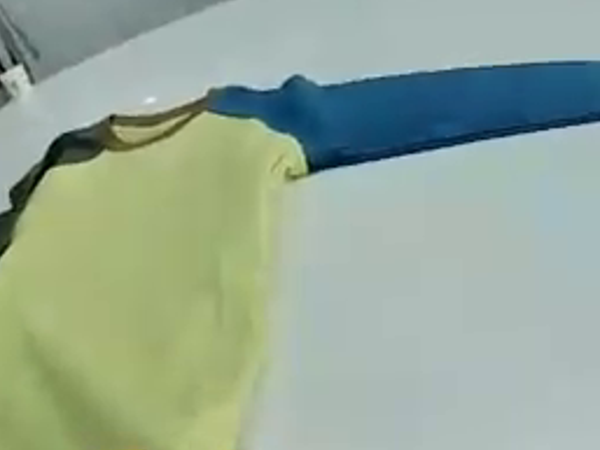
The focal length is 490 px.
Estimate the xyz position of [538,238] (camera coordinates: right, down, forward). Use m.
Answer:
(0.121, 0.006, 0.229)

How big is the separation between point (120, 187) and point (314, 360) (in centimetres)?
27.1

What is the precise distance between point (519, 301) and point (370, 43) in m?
0.403

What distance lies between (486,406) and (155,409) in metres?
0.134

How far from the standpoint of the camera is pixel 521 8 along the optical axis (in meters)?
0.496

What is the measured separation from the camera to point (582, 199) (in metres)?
0.239

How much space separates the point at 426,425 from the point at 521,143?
0.200m

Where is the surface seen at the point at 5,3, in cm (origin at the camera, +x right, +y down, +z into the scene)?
(-169.5, -139.0, 239.0)

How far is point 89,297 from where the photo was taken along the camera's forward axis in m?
0.285

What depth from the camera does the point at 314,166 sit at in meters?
0.344

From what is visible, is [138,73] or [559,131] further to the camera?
[138,73]

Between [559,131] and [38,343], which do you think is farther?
[559,131]

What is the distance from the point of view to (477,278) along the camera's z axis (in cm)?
22.2

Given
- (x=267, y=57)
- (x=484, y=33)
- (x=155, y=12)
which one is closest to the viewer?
(x=484, y=33)

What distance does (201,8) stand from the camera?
8.794 feet

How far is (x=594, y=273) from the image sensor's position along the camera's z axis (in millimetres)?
199

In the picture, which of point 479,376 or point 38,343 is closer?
point 479,376

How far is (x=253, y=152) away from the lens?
364mm

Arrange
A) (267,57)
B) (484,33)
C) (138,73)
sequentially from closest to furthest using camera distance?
1. (484,33)
2. (267,57)
3. (138,73)

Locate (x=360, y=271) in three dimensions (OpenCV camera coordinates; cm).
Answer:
(3.1, 2.3, 25.0)

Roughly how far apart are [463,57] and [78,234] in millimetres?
373

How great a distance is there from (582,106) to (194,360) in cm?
30.2

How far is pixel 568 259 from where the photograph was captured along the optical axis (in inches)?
8.31
